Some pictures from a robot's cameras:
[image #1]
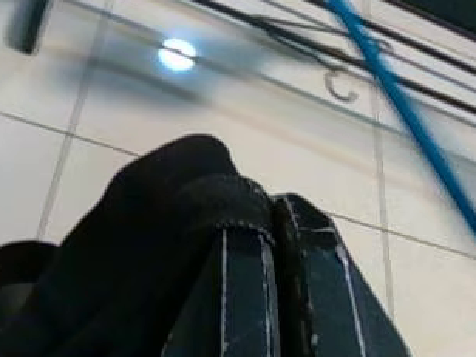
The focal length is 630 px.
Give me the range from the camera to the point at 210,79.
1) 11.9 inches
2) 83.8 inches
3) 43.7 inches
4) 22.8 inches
3
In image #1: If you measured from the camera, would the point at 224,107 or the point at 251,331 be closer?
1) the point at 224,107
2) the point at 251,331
2
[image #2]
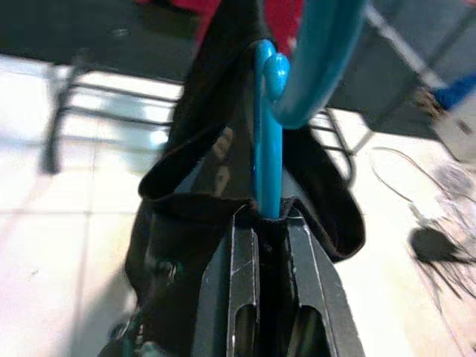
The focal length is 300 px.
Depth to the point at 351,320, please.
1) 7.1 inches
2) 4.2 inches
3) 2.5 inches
3
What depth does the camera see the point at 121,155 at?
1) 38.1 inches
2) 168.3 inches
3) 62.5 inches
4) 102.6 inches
1
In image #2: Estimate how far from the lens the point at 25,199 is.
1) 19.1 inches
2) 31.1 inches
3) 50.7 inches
2
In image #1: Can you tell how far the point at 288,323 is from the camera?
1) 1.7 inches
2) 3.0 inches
2
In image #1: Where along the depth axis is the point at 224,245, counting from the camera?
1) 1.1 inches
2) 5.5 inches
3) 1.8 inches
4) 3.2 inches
4
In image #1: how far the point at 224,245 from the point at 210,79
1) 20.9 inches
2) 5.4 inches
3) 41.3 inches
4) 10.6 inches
3
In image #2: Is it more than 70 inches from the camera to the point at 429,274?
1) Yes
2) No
2
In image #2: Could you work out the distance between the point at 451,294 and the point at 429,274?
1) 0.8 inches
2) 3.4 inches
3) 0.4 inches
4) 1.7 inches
2
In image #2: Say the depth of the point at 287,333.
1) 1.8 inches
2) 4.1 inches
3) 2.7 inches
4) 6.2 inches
3
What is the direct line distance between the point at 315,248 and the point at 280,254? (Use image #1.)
0.2 inches
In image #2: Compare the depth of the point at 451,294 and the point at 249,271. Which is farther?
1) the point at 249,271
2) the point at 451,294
2
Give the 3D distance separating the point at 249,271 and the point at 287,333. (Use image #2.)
0.7 inches
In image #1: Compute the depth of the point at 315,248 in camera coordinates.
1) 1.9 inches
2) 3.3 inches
2
